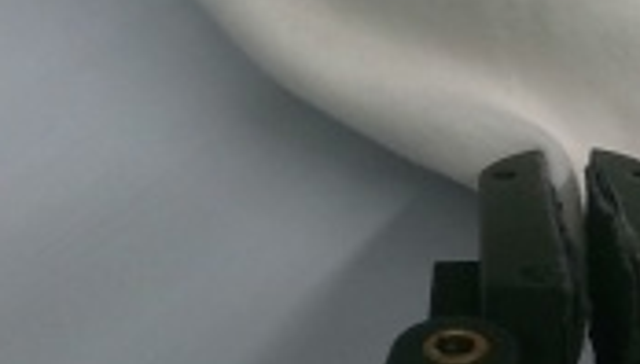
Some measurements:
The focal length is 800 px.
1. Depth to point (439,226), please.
4.6 in
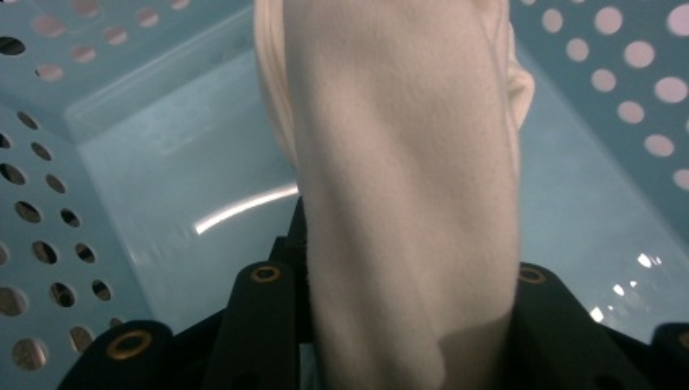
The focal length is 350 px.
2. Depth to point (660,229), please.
5.5 in
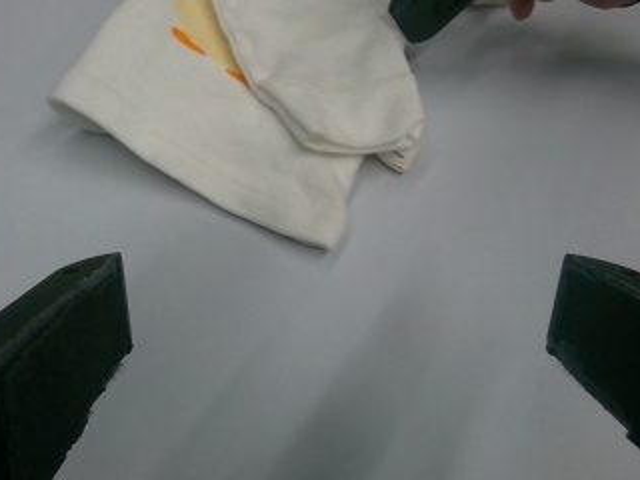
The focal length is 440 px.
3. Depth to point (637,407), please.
2.8 in
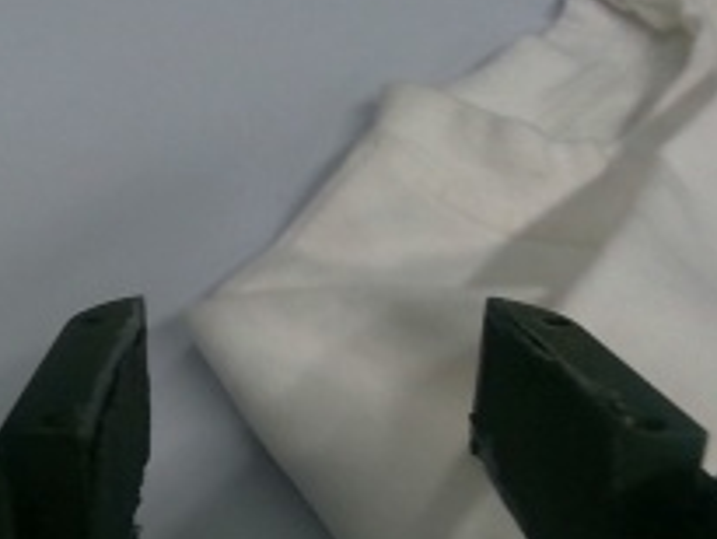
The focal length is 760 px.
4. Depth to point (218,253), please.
6.3 in
